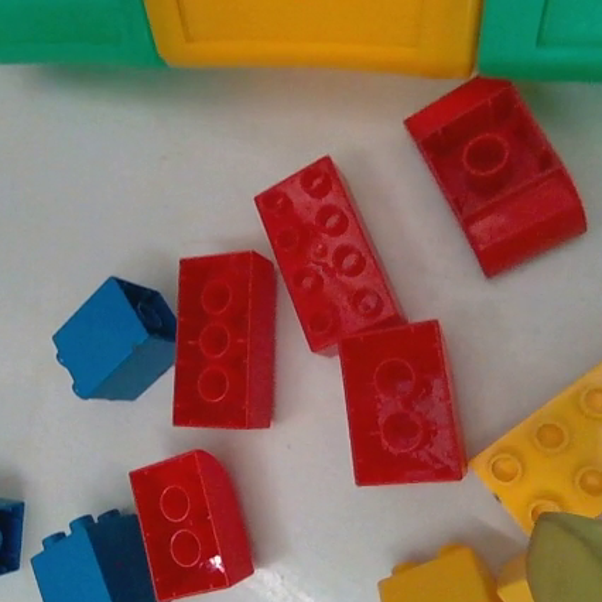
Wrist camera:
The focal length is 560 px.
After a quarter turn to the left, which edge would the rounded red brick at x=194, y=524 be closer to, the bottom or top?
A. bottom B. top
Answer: A.
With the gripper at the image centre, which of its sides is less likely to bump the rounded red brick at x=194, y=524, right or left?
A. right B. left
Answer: A.
